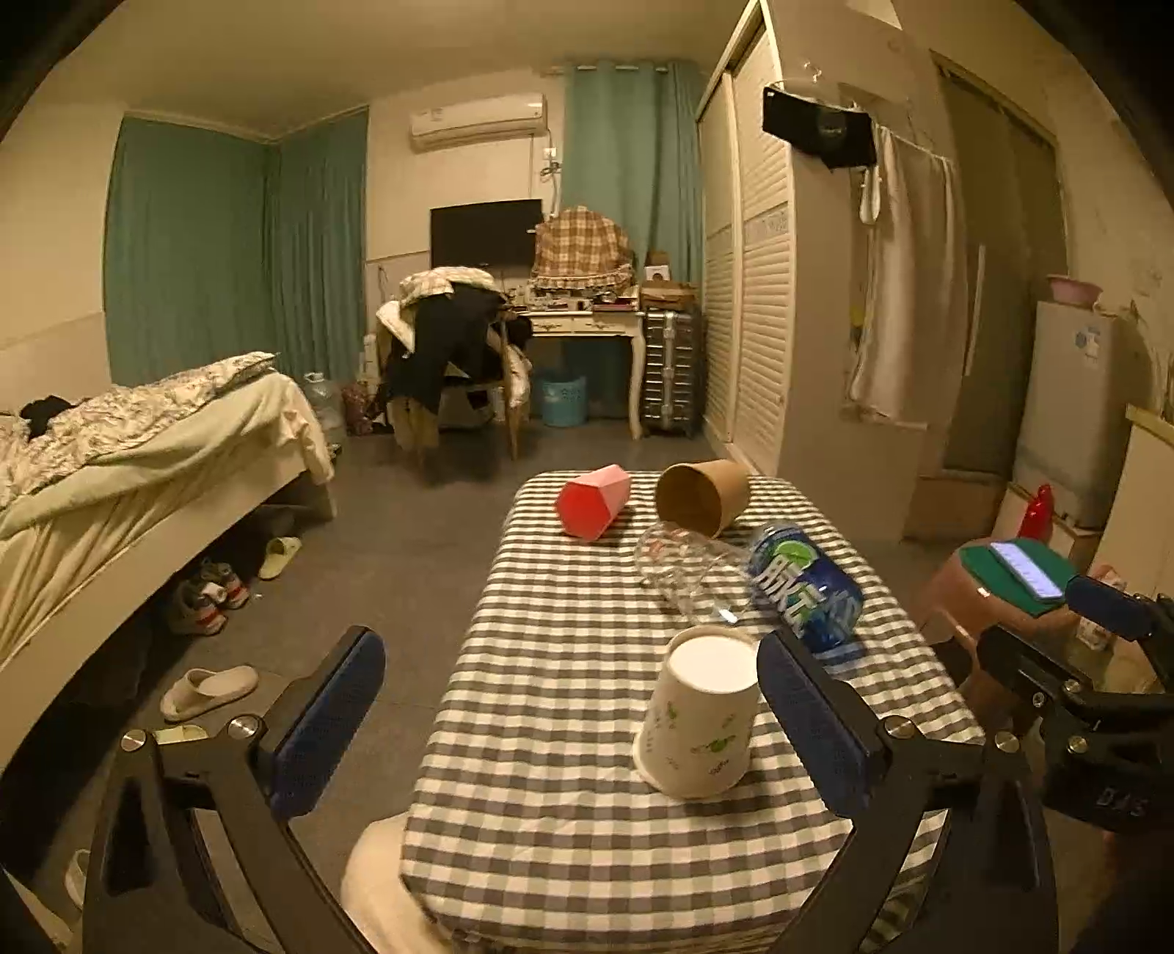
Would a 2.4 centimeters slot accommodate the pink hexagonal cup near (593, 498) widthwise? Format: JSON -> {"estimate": false}
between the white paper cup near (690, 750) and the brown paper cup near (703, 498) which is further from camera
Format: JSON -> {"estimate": "brown paper cup"}
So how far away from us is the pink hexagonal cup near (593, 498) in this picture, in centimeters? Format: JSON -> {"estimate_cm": 46.8}
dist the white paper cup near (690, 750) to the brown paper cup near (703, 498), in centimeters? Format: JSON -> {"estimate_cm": 32.7}
